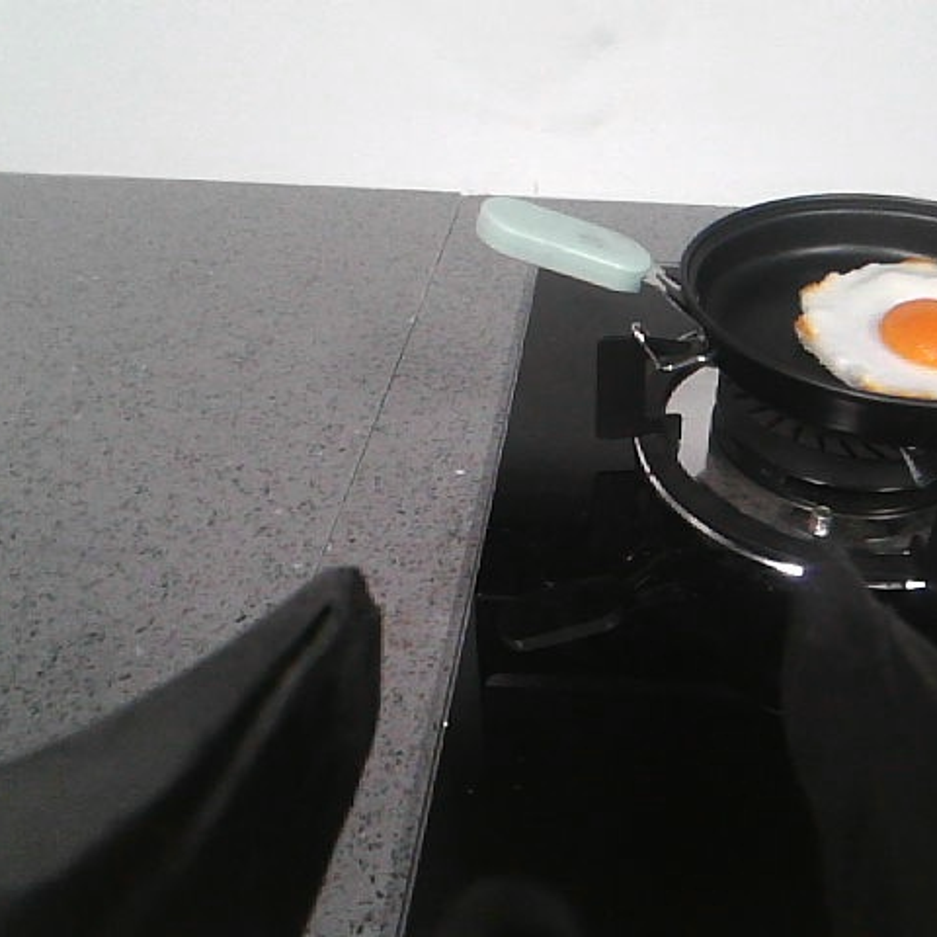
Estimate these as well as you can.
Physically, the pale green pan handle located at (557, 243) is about 65 mm in length.
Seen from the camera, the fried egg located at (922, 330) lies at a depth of 356 mm.
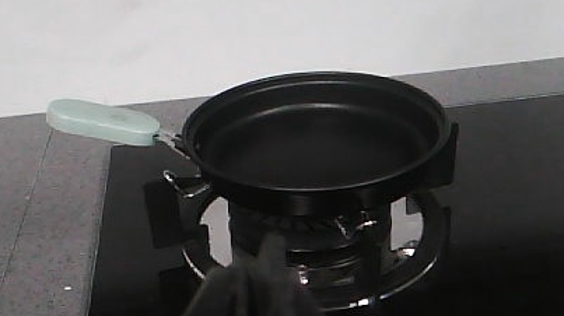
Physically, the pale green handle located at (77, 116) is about 62 mm in length.
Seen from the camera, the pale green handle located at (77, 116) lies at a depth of 392 mm.
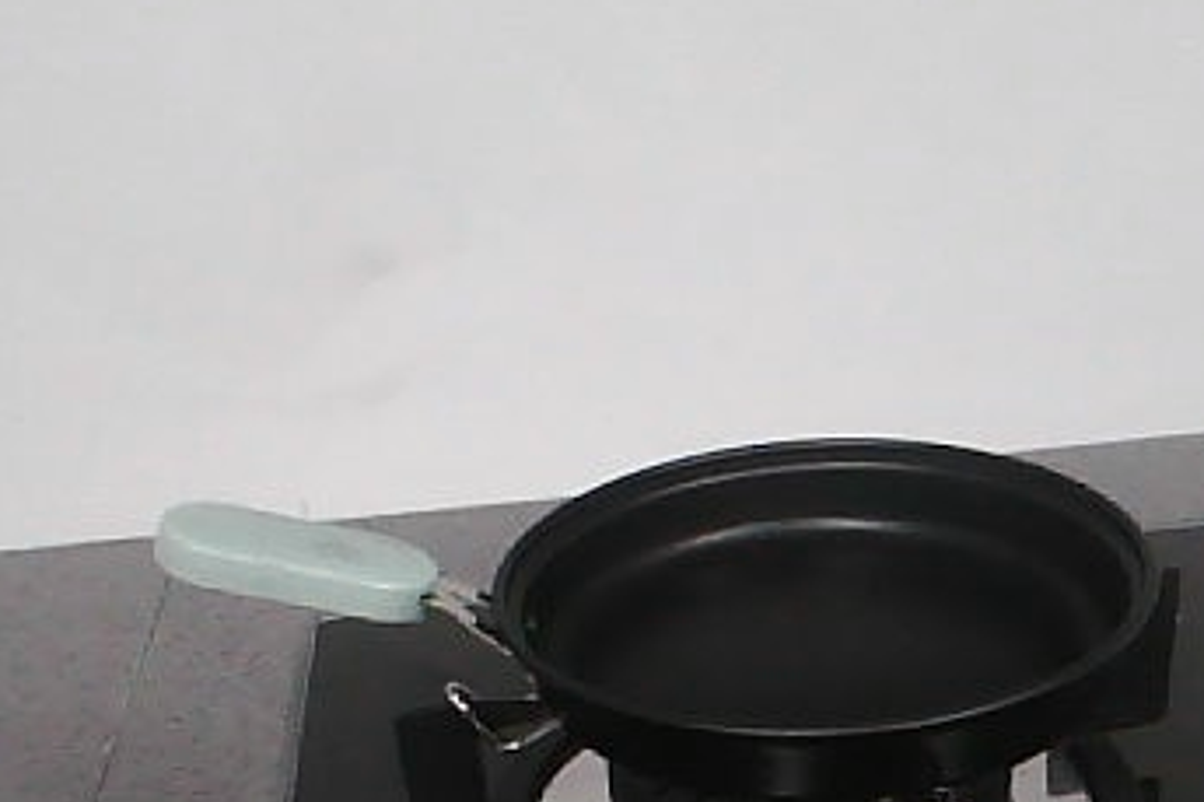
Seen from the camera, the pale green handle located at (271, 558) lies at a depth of 395 mm.
